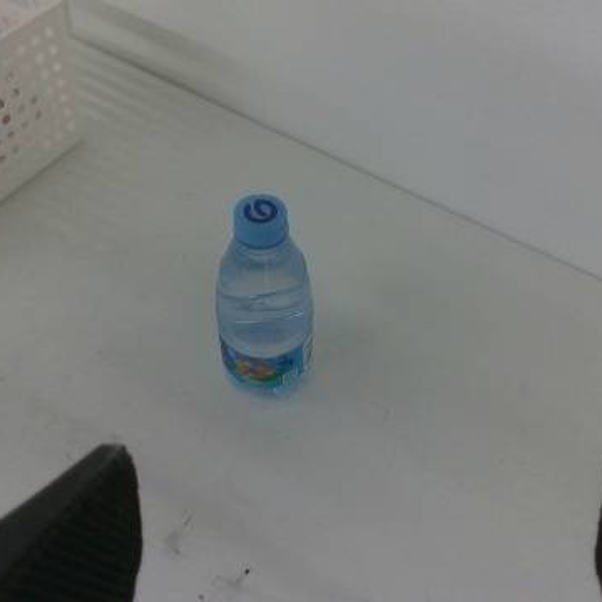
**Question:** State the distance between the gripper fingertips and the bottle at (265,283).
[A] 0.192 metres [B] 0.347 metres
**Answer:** B

